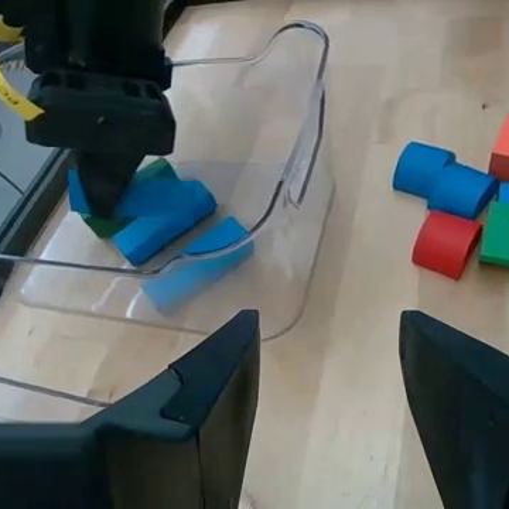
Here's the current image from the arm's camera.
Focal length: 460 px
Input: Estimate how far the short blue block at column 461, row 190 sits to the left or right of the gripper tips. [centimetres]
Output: Right: 9.4 cm
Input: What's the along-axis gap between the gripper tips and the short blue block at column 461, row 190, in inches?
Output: About 7.0 in
